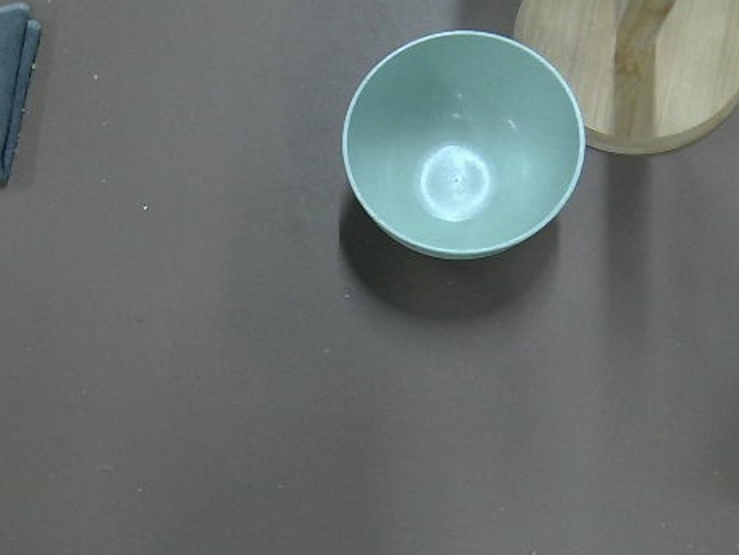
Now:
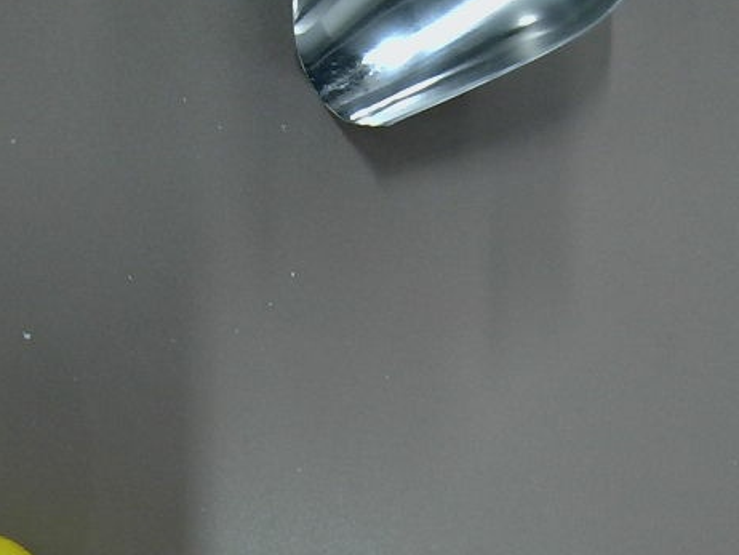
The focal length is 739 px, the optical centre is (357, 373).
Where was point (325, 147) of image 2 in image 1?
out of view
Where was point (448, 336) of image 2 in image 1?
out of view
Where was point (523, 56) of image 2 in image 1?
out of view
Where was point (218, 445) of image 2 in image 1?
out of view
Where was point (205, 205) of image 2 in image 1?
out of view
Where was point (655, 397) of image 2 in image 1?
out of view
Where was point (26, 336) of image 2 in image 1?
out of view
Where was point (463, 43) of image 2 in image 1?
out of view
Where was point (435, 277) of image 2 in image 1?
out of view
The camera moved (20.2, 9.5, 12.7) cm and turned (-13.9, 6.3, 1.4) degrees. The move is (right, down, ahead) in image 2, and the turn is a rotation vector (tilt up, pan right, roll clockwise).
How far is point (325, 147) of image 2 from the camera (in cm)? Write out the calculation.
Match in image 1: out of view, so can't triangulate
Estimated depth ~ 32.2 cm
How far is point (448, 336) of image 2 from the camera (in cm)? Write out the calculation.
Match in image 1: out of view, so can't triangulate
Estimated depth ~ 33.0 cm
